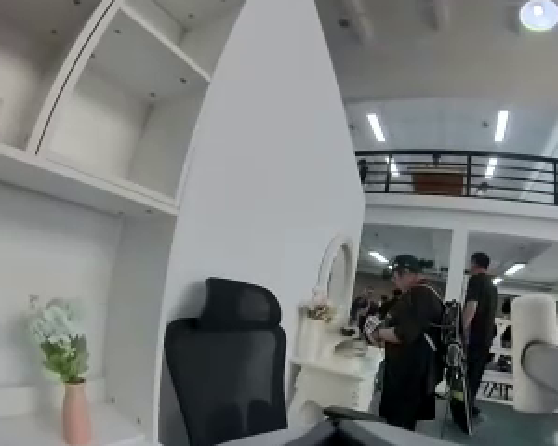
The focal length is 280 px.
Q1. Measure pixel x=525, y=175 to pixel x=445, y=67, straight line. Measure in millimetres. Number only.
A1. 2427

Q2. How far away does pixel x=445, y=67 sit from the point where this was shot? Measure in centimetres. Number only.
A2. 439.2

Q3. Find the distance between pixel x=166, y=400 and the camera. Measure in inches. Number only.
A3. 29.2

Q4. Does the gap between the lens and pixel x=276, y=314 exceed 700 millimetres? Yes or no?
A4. Yes

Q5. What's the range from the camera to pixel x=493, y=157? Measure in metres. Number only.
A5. 3.682

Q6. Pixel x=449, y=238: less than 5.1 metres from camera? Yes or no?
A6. Yes

